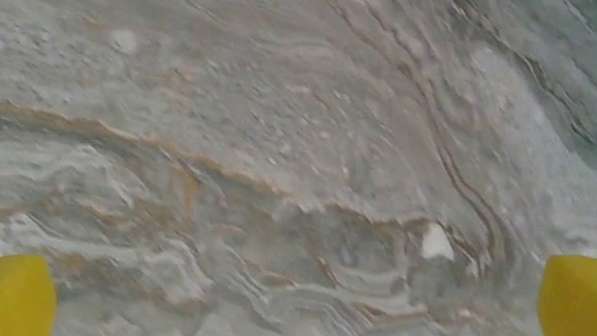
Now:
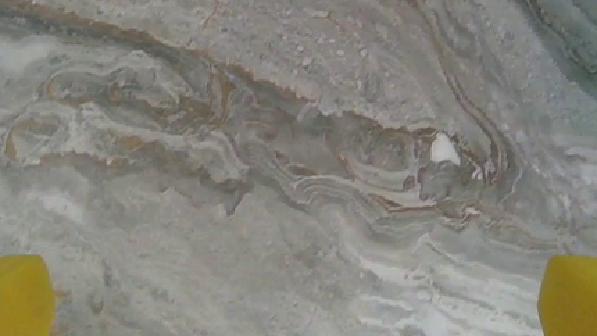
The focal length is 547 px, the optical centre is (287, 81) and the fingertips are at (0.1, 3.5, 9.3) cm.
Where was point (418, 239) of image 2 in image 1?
out of view
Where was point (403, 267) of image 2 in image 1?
out of view
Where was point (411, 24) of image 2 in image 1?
[405, 97]
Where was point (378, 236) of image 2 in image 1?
out of view
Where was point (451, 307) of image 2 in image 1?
out of view
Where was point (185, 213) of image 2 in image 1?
out of view
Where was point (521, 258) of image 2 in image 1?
out of view
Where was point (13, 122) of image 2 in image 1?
out of view
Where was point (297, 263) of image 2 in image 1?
out of view
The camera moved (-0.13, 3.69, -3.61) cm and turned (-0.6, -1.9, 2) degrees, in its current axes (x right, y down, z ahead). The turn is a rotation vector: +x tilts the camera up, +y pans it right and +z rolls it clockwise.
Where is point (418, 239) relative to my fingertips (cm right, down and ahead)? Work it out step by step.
In image 1: out of view, so can't triangulate
Depth ≈ 27.9 cm
Right of the camera = (x − centre x) × depth ÷ focal length = (418 − 287) × 27.9 ÷ 547 = 6.7 cm
Down from the camera = (y − centre y) × depth ÷ focal length = (239 − 81) × 27.9 ÷ 547 = 8.1 cm
From the fingertips = (right, down, depth) − fingertips = (6.7, 8.1, 27.9) − (0.1, 3.5, 9.3) = (6.6, 4.6, 18.6) cm
Is that point where the fingertips would close? no
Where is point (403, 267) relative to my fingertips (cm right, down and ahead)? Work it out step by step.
In image 1: out of view, so can't triangulate
Depth ≈ 27.0 cm
Right of the camera = (x − centre x) × depth ÷ focal length = (403 − 287) × 27.0 ÷ 547 = 5.7 cm
Down from the camera = (y − centre y) × depth ÷ focal length = (267 − 81) × 27.0 ÷ 547 = 9.2 cm
From the fingertips = (right, down, depth) − fingertips = (5.7, 9.2, 27.0) − (0.1, 3.5, 9.3) = (5.6, 5.7, 17.7) cm
Is that point where the fingertips would close? no
